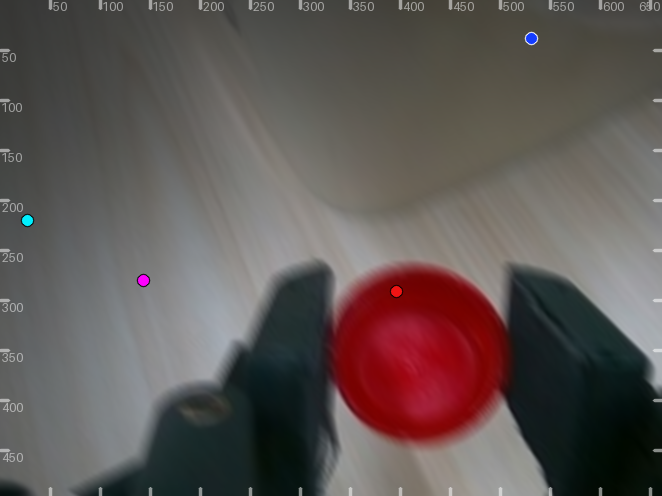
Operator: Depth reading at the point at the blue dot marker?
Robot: about 12.8 cm
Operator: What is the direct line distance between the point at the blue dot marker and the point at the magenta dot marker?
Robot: about 12.1 cm
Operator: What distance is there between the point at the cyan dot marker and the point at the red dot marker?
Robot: about 13.9 cm
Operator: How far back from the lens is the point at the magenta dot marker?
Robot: about 16.9 cm
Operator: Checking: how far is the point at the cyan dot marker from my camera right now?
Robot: about 18.5 cm
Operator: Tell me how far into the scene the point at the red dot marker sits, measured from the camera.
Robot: about 9.6 cm
